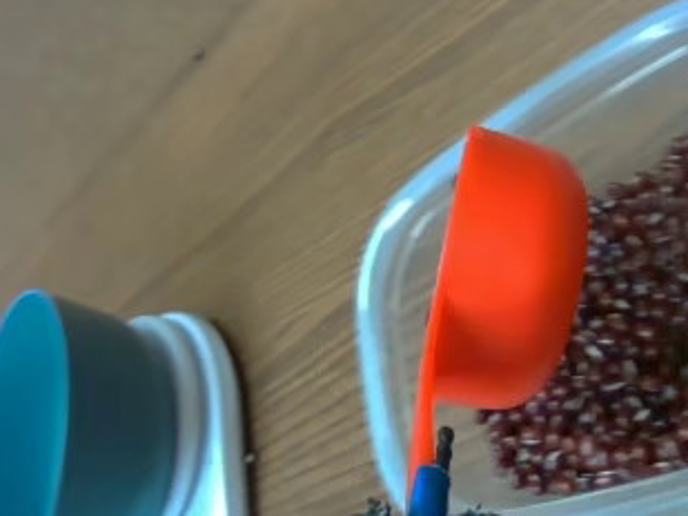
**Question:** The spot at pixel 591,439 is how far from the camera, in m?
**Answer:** around 0.207 metres

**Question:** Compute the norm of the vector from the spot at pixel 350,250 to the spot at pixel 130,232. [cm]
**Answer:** around 29.6 centimetres

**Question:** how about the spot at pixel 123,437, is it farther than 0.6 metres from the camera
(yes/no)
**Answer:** no

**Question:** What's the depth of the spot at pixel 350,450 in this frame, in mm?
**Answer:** around 345 millimetres

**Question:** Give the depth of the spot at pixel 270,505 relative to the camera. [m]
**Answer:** around 0.386 metres

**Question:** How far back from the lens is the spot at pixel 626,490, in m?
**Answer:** around 0.161 metres

